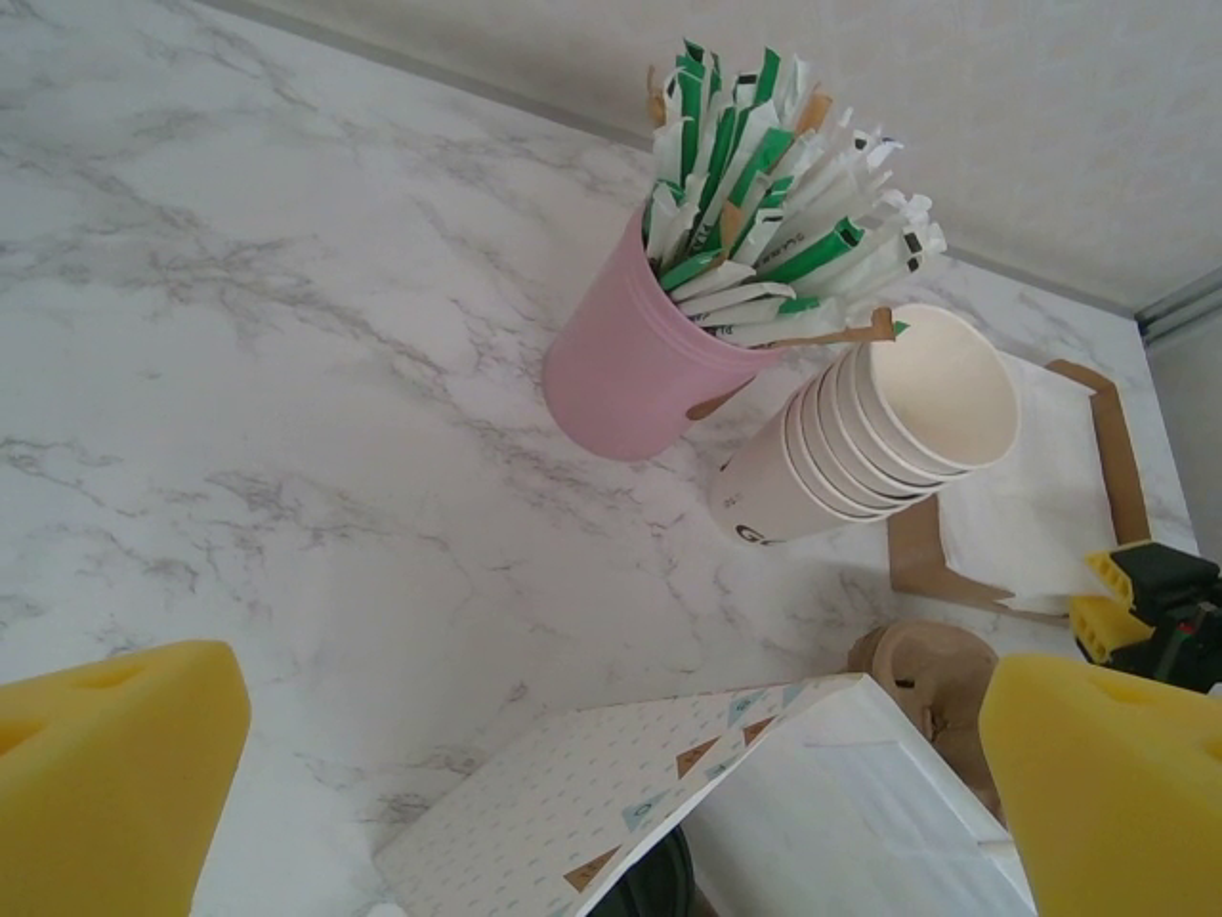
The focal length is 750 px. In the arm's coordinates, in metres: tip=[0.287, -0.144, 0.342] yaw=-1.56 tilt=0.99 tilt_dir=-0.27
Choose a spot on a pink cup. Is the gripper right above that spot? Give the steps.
Pink cup: at (634, 371)
Where the gripper would land: (363, 759)
Gap right in the image: about 0.104 m
Gap up in the image: about 0.196 m
Image right, in the arm's axes = (cos(yaw), sin(yaw)) = (cos(-1.56), sin(-1.56)) = (0.011, -1.000)
Image up, in the arm's axes = (-sin(yaw), cos(yaw)) = (1.000, 0.011)
Move = gap right * image right + gap up * image up = 0.104 * (0.011, -1.000) + 0.196 * (1.000, 0.011) = (0.197, -0.102) m
Target = tip + move = (0.287, -0.144) + (0.197, -0.102) = (0.484, -0.246) m
Length of the move = sqrt(0.197^2 + (-0.102)^2) = 0.222 m
Lined up (within 0.02 m)? 0.222 >= 0.02, so no
